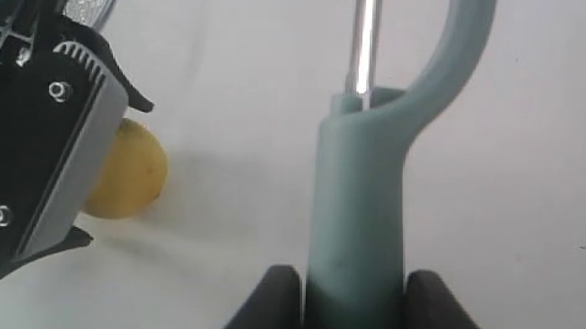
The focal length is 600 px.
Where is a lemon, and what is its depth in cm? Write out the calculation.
Position in the image: (129, 172)
Endpoints: (113, 219), (151, 134)
Span in the image = √((151 - 113)² + (219 - 134)²) = 93 px
Real span ≈ 5.4 cm
Depth = focal length · real span / span in the image = 600 · 5.4 / 93 = 34.8 cm
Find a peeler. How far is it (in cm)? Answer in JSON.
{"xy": [353, 179], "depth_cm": 10.9}
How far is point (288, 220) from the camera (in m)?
0.377
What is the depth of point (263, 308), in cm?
9.6
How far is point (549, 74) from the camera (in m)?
0.448
